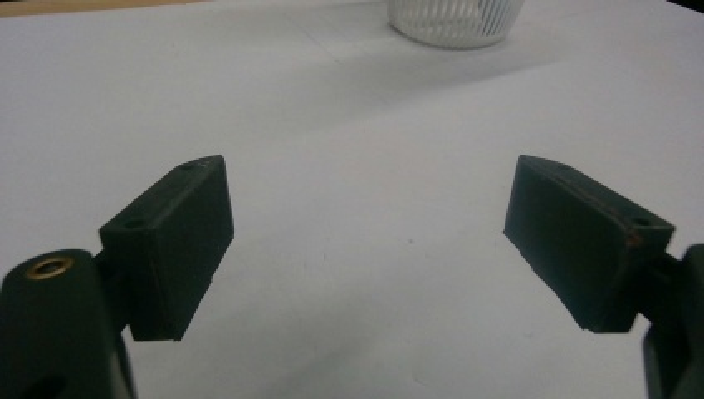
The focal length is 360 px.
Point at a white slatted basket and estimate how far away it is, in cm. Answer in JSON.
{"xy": [455, 24], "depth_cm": 30.8}
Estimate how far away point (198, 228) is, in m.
0.084
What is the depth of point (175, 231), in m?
0.074
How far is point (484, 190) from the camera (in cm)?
20.3
